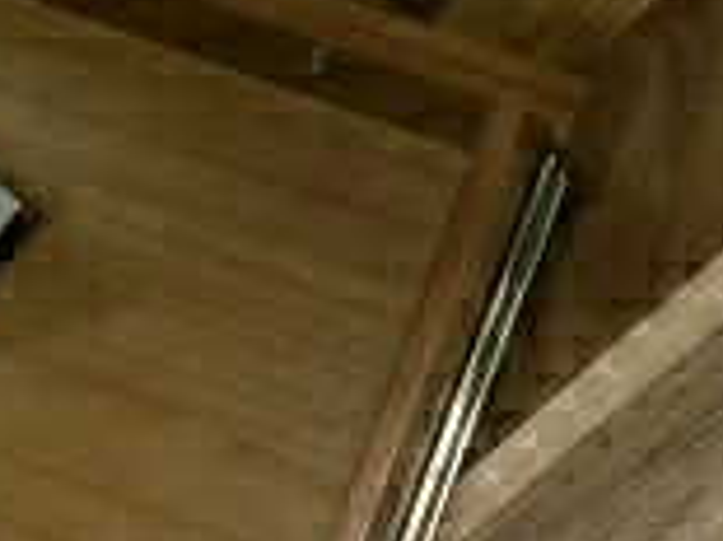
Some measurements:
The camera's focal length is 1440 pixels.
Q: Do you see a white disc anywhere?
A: No
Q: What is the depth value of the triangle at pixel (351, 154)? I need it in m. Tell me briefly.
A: I don't see the triangle anywhere in the frame.
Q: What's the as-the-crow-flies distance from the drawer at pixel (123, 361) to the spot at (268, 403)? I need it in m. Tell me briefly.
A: Best guess: 0.047 metres.
